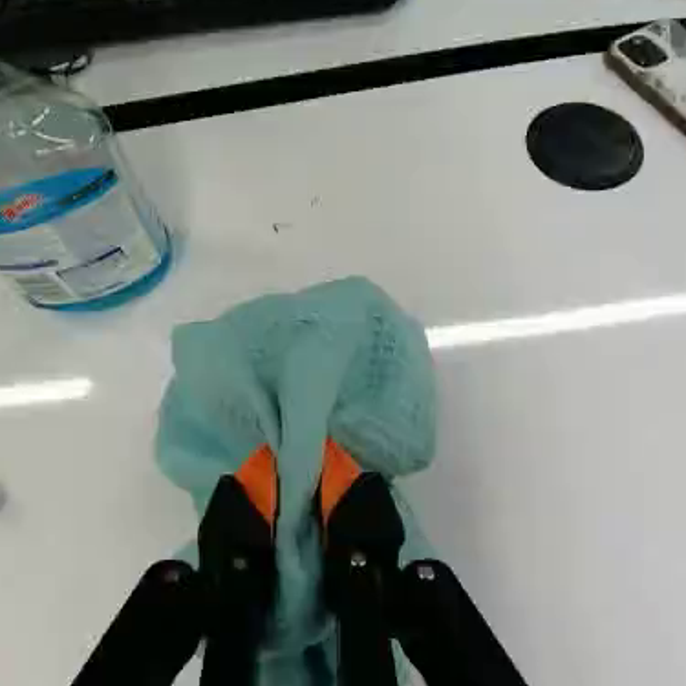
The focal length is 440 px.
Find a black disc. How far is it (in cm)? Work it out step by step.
Position in the image: (584, 145)
Edges: (527, 146), (641, 146)
Size in pixels = 641 - 527 = 114 px
True size ≈ 9.0 cm
Distance from the camera = focal length · true size / size in pixels = 440 · 9.0 / 114 = 34.7 cm
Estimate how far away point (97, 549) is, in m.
0.28
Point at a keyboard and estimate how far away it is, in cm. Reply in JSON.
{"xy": [72, 2], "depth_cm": 38.3}
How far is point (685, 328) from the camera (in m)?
0.30
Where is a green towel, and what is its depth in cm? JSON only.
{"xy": [288, 370], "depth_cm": 14.6}
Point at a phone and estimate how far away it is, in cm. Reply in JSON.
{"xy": [666, 63], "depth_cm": 35.9}
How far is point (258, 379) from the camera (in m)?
0.15
